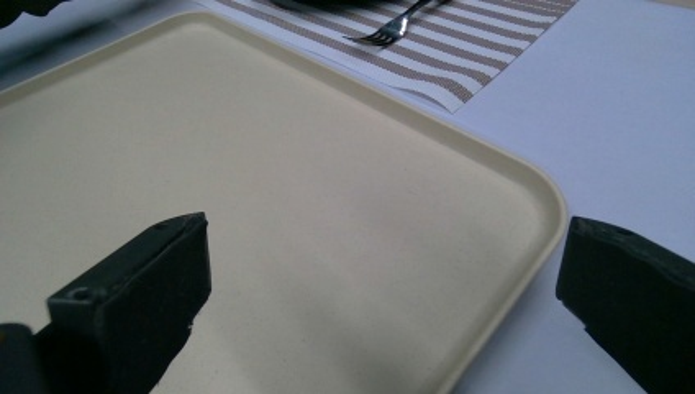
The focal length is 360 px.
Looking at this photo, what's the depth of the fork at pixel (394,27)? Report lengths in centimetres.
From where the picture was taken, the fork at pixel (394,27) is about 30.2 cm away.
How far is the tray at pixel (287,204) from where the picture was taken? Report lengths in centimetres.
Looking through the camera, the tray at pixel (287,204) is about 19.6 cm away.
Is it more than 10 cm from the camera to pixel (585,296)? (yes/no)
No
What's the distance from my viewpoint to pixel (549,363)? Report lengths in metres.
From the lens, pixel (549,363) is about 0.135 m away.
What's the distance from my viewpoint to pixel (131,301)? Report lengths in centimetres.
Pixel (131,301) is at a depth of 6.1 cm.
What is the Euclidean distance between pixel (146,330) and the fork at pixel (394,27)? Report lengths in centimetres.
The Euclidean distance from pixel (146,330) to the fork at pixel (394,27) measures 30.1 cm.
